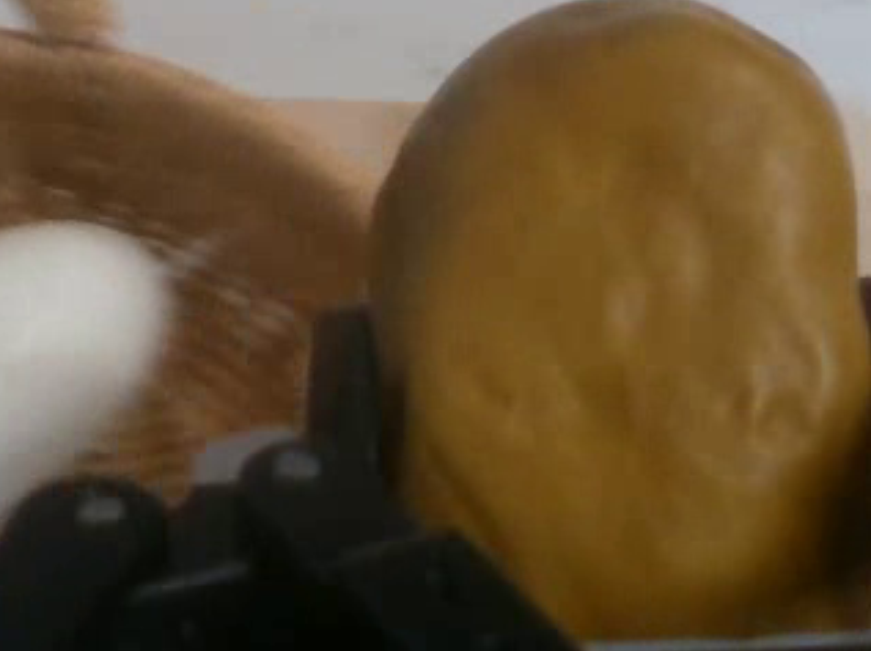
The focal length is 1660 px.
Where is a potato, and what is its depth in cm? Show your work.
Location: (622, 311)
Opposite edges: (380, 337), (860, 304)
Span in the image = sqrt((860 - 380)^2 + (337 - 304)^2) = 481 px
Real span: about 4.6 cm
Distance = focal length * real span / span in the image = 1660 * 4.6 / 481 = 15.9 cm
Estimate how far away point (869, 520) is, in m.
0.156
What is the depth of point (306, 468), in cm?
13.6
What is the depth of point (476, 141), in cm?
17.0
